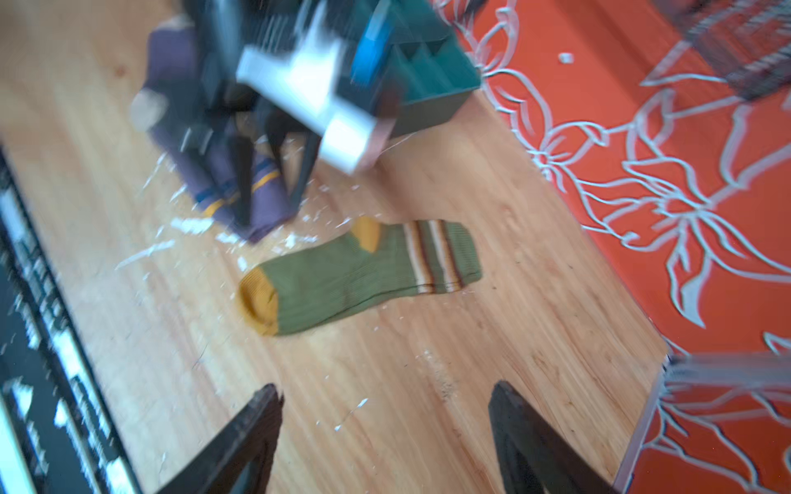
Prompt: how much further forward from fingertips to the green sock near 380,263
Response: 24.4 cm or so.

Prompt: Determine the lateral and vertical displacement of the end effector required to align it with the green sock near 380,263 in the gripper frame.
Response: Move the gripper 0.4 cm left and 9.9 cm down.

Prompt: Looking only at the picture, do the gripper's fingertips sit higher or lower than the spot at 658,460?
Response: In the picture, the gripper's fingertips appear higher than the spot at 658,460.

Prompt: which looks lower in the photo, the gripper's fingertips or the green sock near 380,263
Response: In the photo, the gripper's fingertips appear lower than the green sock near 380,263.

